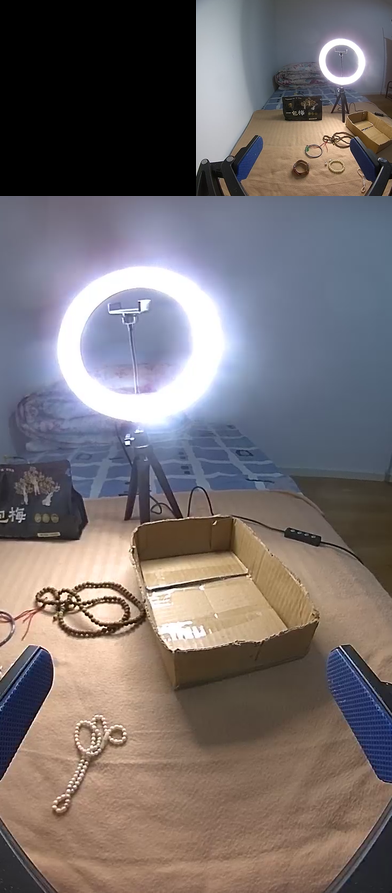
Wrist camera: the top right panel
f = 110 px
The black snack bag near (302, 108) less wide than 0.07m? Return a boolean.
false

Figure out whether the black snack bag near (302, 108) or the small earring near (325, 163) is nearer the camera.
Looks like the small earring.

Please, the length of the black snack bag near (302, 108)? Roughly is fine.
It's about 0.24m long.

